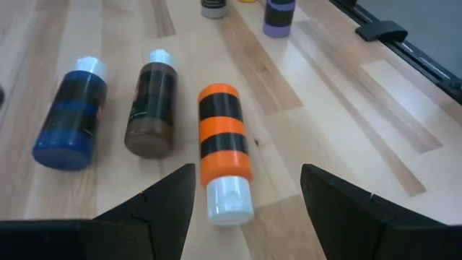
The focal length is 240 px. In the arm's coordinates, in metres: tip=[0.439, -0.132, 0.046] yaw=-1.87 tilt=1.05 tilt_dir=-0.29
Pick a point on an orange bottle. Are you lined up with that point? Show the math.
Orange bottle: at (224, 148)
Going straight down, the gripper lands at: (251, 200)
Gap right in the image ≈ -0.017 m
Gap up in the image ≈ 0.030 m
Image right, in the arm's axes = (cos(yaw), sin(yaw)) = (cos(-1.87), sin(-1.87)) = (-0.295, -0.956)
Image up, in the arm's axes = (-sin(yaw), cos(yaw)) = (0.956, -0.295)
Move = gap right × image right + gap up × image up = -0.017 × (-0.295, -0.956) + 0.030 × (0.956, -0.295) = (0.034, 0.007) m
Target = tip + move = (0.439, -0.132) + (0.034, 0.007) = (0.473, -0.125) m
Length of the move = √(0.034² + 0.007²) = 0.035 m
Lined up (within 0.02 m)? 0.035 ≥ 0.02, so no
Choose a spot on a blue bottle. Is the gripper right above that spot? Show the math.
Blue bottle: at (72, 126)
Going straight down, the gripper lands at: (251, 200)
Gap right in the image ≈ -0.119 m
Gap up in the image ≈ 0.048 m
Image right, in the arm's axes = (cos(yaw), sin(yaw)) = (cos(-1.87), sin(-1.87)) = (-0.295, -0.956)
Image up, in the arm's axes = (-sin(yaw), cos(yaw)) = (0.956, -0.295)
Move = gap right × image right + gap up × image up = -0.119 × (-0.295, -0.956) + 0.048 × (0.956, -0.295) = (0.081, 0.100) m
Target = tip + move = (0.439, -0.132) + (0.081, 0.100) = (0.520, -0.032) m
Length of the move = √(0.081² + 0.100²) = 0.129 m
Lined up (within 0.02 m)? 0.129 ≥ 0.02, so no
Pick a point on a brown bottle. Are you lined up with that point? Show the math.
Brown bottle: at (151, 119)
Going straight down, the gripper lands at: (251, 200)
Gap right in the image ≈ -0.066 m
Gap up in the image ≈ 0.053 m
Image right, in the arm's axes = (cos(yaw), sin(yaw)) = (cos(-1.87), sin(-1.87)) = (-0.295, -0.956)
Image up, in the arm's axes = (-sin(yaw), cos(yaw)) = (0.956, -0.295)
Move = gap right × image right + gap up × image up = -0.066 × (-0.295, -0.956) + 0.053 × (0.956, -0.295) = (0.070, 0.047) m
Target = tip + move = (0.439, -0.132) + (0.070, 0.047) = (0.509, -0.085) m
Length of the move = √(0.070² + 0.047²) = 0.084 m
Lined up (within 0.02 m)? 0.084 ≥ 0.02, so no
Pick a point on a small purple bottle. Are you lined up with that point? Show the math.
Small purple bottle: at (279, 18)
Going straight down, the gripper lands at: (251, 200)
Gap right in the image ≈ 0.040 m
Gap up in the image ≈ 0.209 m
Image right, in the arm's axes = (cos(yaw), sin(yaw)) = (cos(-1.87), sin(-1.87)) = (-0.295, -0.956)
Image up, in the arm's axes = (-sin(yaw), cos(yaw)) = (0.956, -0.295)
Move = gap right × image right + gap up × image up = 0.040 × (-0.295, -0.956) + 0.209 × (0.956, -0.295) = (0.188, -0.100) m
Target = tip + move = (0.439, -0.132) + (0.188, -0.100) = (0.627, -0.232) m
Length of the move = √(0.188² + (-0.100)²) = 0.213 m
Lined up (within 0.02 m)? 0.213 ≥ 0.02, so no
